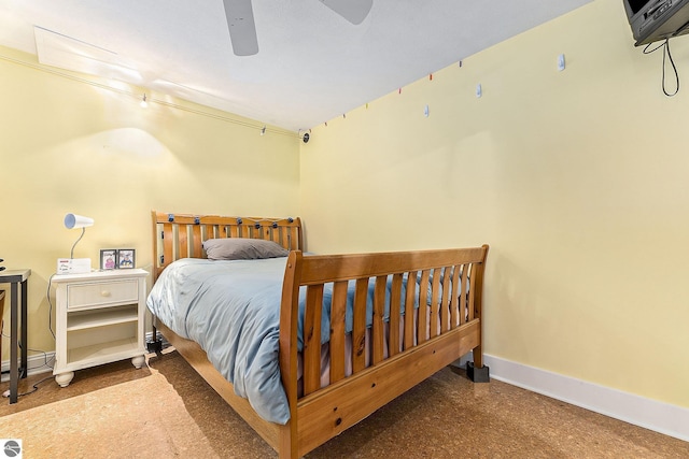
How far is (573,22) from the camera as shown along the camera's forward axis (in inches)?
69.3

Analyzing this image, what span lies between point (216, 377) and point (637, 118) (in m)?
2.60

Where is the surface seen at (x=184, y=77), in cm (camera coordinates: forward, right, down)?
(245, -134, -127)

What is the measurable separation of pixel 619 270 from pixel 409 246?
1351mm

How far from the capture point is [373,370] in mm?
1272

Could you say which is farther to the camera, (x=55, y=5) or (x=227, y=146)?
(x=227, y=146)

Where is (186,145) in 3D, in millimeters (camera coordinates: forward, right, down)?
(2877, -1555, -828)

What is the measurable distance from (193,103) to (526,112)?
2.94 m

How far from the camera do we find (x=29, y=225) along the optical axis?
2.14 meters

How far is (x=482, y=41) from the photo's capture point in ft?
6.67

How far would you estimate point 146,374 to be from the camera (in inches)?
83.9

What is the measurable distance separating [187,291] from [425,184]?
6.42 ft

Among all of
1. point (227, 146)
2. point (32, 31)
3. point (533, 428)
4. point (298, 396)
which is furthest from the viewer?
point (227, 146)

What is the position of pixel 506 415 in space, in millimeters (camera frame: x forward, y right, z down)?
(1616, 897, 1031)

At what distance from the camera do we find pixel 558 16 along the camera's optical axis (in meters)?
1.80

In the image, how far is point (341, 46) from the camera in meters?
2.04

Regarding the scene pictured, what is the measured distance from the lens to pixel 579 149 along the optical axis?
1750mm

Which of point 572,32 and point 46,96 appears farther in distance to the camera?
point 46,96

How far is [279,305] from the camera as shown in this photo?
119 centimetres

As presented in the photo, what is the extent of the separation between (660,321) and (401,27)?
2.21m

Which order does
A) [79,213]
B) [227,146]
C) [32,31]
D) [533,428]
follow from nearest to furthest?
[533,428] → [32,31] → [79,213] → [227,146]

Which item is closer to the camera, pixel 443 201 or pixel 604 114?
pixel 604 114

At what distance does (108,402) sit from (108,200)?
1570 millimetres
